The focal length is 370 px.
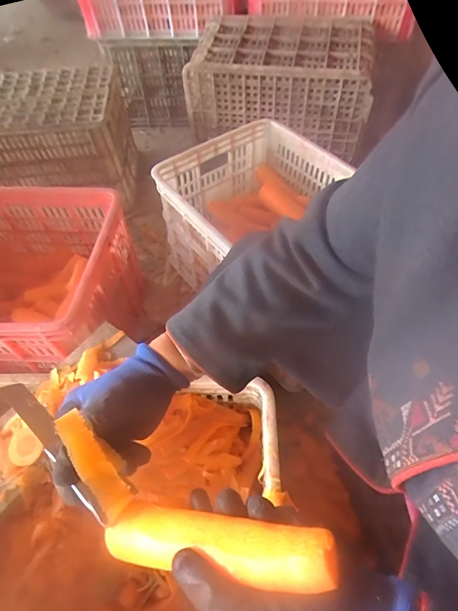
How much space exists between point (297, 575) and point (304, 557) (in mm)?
11

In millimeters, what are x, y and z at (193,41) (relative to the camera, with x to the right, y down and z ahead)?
(-115, -857, 1202)

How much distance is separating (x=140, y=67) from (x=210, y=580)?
1480mm

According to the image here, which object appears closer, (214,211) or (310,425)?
(310,425)

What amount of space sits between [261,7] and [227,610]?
4.324 feet

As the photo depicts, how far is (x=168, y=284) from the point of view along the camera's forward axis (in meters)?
0.99

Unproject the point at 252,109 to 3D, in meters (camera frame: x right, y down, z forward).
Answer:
(0.065, -0.540, 1.022)

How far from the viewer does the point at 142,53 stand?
4.085ft

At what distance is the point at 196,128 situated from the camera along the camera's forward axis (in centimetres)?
109.0

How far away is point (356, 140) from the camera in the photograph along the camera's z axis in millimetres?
1045

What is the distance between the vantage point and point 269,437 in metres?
0.48

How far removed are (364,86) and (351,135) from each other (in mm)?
136

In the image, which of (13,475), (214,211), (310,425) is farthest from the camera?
(214,211)

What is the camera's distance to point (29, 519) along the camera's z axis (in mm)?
565

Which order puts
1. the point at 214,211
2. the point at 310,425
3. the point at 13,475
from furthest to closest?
the point at 214,211 > the point at 310,425 > the point at 13,475

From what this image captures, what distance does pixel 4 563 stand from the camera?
533 mm

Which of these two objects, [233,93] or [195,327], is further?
[233,93]

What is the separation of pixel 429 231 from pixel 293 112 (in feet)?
3.01

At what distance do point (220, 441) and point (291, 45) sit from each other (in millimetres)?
1023

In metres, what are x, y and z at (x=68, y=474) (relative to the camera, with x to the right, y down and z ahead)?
(-0.138, 0.145, 0.318)

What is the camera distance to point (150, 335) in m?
0.97

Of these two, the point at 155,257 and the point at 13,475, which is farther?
the point at 155,257

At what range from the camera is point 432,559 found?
29.1 cm
